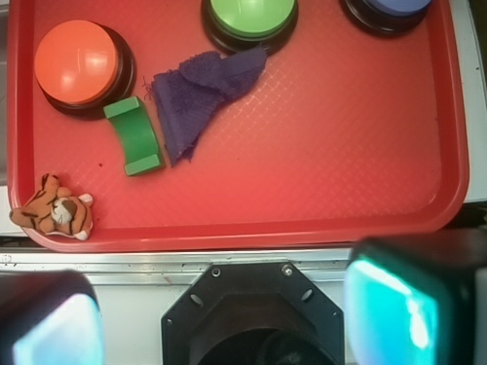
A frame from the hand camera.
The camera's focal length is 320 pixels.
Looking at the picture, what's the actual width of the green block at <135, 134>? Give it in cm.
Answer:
Approximately 3.0 cm
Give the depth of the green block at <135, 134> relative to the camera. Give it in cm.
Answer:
Approximately 27.1 cm
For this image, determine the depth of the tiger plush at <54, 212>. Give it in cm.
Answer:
Approximately 25.8 cm
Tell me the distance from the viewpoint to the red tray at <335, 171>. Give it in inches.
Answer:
Approximately 11.3 in
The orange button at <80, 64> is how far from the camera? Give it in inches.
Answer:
Approximately 9.9 in
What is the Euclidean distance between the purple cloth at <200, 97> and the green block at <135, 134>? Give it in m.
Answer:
Approximately 0.063 m
